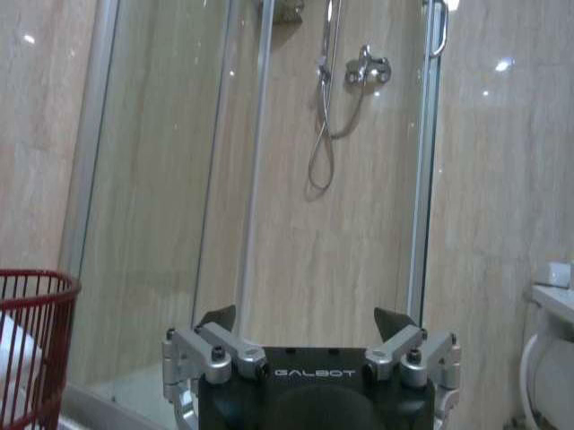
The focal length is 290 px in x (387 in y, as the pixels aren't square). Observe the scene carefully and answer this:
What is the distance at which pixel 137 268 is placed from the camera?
0.695m

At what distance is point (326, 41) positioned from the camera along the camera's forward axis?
148.0 cm

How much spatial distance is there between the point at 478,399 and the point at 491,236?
47.6 cm

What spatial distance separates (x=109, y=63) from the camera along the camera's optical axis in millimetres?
762

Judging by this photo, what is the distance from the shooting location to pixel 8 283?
583 millimetres

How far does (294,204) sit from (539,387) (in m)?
1.033

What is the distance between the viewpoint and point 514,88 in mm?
1203

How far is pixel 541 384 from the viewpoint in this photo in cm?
91.9

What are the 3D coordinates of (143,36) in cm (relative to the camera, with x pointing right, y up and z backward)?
(-39.3, 35.6, -75.6)

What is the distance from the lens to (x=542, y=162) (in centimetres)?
114.1

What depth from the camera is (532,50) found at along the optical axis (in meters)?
1.196

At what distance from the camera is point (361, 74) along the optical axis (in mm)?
1386

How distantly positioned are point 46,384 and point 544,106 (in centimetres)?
167.0

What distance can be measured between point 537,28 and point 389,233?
34.00 inches

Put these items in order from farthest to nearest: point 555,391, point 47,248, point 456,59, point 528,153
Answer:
point 456,59
point 528,153
point 555,391
point 47,248

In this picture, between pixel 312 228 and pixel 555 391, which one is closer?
pixel 555 391

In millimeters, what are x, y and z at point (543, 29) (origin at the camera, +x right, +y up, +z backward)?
(1024, 577, -1189)

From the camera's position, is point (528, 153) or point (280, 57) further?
point (280, 57)

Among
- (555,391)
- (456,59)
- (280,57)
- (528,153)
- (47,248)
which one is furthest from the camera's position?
(280,57)

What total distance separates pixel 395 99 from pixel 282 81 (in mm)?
581

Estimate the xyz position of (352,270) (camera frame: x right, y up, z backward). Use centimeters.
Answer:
(27.0, -18.0, -130.4)

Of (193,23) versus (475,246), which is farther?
(475,246)

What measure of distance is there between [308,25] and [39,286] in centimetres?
140.8
